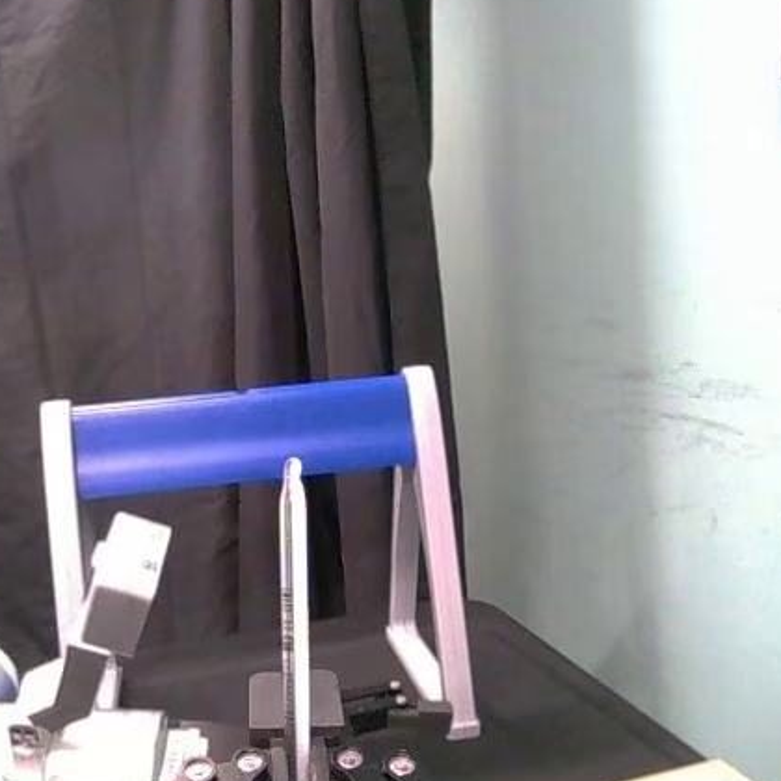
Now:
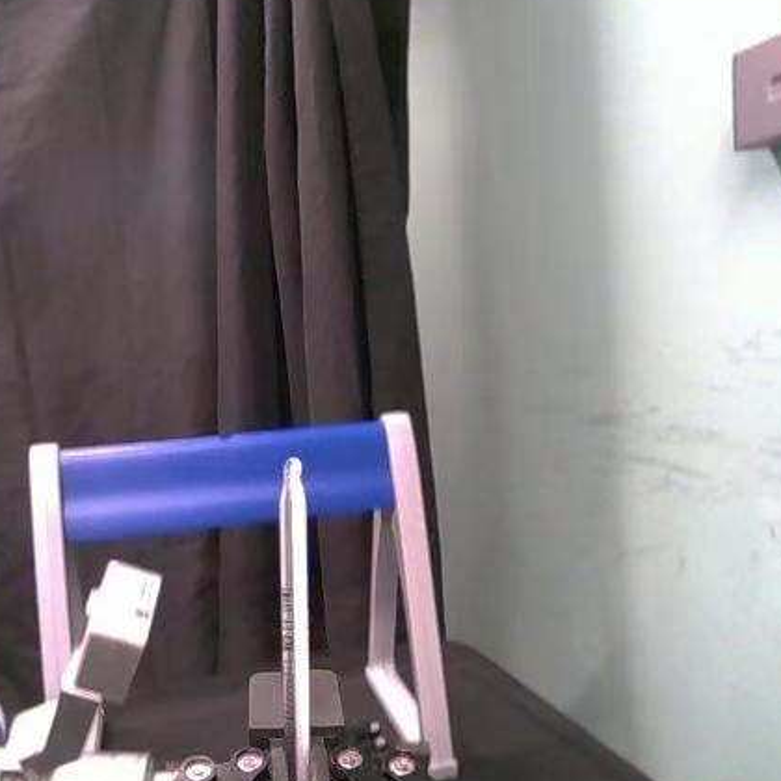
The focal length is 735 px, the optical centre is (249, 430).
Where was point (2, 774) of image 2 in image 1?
[12, 730]
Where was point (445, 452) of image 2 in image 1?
[468, 412]
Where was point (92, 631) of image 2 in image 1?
[98, 583]
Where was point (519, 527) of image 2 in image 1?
[544, 486]
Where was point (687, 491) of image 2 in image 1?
[720, 448]
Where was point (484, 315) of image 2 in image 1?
[509, 269]
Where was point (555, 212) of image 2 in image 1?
[585, 159]
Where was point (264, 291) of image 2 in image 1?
[283, 246]
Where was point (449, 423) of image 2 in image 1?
[472, 381]
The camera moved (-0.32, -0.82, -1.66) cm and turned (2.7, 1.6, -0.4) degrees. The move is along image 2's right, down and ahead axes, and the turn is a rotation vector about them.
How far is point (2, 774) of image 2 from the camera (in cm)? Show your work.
Same point in image 1: (12, 730)
Lens distortion: small
Corrected for the turn = (12, 730) rotated by (-2.7, -1.6, 0.4) degrees = (-18, 773)
Disparity in x = -18 − 2 = -20 px
Pixels from centre = -18 − 249 = -267 px
Depth = (focal length × move right − pixels from centre × move ahead) ÷ disparity = (735 × (-0.32) − (-267) × (-1.66)) ÷ (-20) = (-235.2 − 443.22) ÷ (-20) = -678.42 ÷ (-20) = 33.9 cm
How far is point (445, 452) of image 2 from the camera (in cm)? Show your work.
Same point in image 1: (468, 412)
Lens distortion: small
Corrected for the turn = (468, 412) rotated by (-2.7, -1.6, 0.4) degrees = (446, 448)
Disparity in y = 448 − 452 = -4 px, too small to triangulate
Depth by eye ≈ 136.8 cm
